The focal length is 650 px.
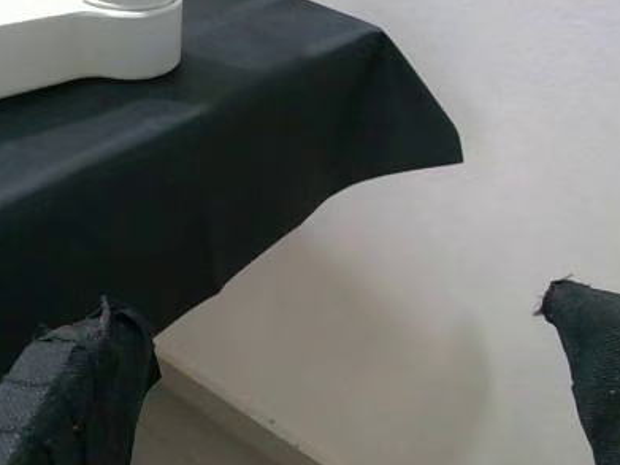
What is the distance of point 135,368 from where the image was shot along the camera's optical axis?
9.7 cm

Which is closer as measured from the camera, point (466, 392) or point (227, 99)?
point (227, 99)

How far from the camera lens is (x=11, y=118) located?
28.6cm

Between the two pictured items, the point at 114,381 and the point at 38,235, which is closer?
the point at 114,381

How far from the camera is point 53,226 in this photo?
260 millimetres

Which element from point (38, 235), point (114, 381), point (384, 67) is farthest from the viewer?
point (384, 67)

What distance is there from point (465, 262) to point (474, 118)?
138 mm

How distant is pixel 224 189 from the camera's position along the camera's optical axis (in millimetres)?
339

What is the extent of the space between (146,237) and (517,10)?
1.044 ft

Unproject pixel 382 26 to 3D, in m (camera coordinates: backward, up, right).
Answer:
(-0.526, 0.164, 0.058)

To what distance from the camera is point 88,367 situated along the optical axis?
0.080 meters

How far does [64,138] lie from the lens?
0.279m

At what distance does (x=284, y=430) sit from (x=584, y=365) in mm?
858

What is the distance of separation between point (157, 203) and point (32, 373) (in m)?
0.231

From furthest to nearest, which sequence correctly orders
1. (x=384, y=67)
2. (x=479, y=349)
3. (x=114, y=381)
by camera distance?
(x=479, y=349), (x=384, y=67), (x=114, y=381)

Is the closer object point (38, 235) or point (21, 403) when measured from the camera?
point (21, 403)

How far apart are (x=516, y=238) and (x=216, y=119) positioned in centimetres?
32.5

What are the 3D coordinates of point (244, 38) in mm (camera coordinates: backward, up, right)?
(-384, 113, -38)

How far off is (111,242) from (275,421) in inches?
26.83

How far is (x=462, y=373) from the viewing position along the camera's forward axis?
0.663m

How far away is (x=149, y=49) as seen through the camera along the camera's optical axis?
32.6cm

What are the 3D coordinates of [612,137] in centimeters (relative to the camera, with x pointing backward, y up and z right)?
(-46.9, 6.8, 21.8)

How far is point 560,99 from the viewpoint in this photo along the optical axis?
0.476 m
